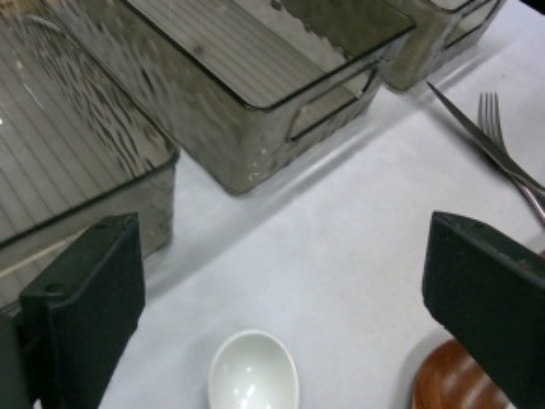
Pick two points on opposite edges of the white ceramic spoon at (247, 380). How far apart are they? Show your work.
Actual span ≈ 4.2 cm
Edges: (209, 380), (298, 380)
Apparent span = 298 - 209 = 89 px
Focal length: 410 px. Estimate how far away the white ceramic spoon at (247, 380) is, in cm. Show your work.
Depth = focal length × actual span / apparent span = 410 × 4.2 / 89 = 19.3 cm
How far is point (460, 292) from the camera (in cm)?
8.6
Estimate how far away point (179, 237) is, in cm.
23.8
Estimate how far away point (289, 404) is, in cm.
19.1
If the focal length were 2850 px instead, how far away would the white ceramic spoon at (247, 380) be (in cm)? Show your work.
Depth = focal length × actual span / apparent span = 2850 × 4.2 / 89 = 134.5 cm
